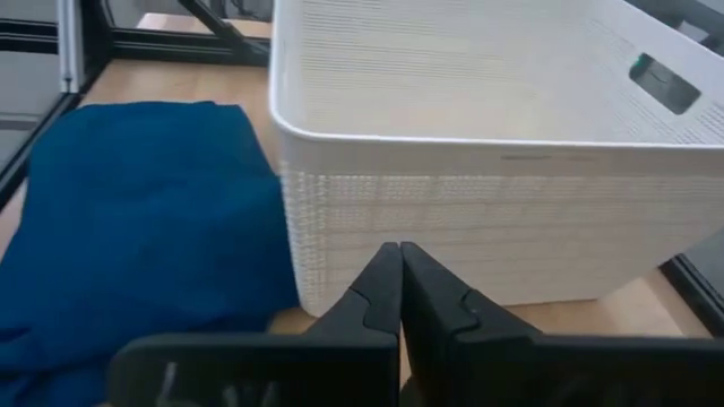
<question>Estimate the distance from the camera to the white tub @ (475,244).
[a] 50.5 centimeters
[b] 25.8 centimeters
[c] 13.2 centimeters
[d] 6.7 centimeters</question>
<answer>[b]</answer>
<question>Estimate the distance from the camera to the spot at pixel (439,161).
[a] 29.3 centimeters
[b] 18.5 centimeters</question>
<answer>[b]</answer>
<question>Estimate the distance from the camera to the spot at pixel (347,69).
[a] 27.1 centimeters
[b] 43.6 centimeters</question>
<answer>[b]</answer>
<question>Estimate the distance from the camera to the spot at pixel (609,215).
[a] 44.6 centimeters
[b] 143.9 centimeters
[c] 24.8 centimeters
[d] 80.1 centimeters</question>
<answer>[c]</answer>
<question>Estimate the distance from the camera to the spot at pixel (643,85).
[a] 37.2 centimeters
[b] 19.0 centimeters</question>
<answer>[a]</answer>
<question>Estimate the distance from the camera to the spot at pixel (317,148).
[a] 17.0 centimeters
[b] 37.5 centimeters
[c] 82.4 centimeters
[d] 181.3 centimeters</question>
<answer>[a]</answer>
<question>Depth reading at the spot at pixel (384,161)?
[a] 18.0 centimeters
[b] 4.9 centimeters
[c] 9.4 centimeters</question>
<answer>[a]</answer>
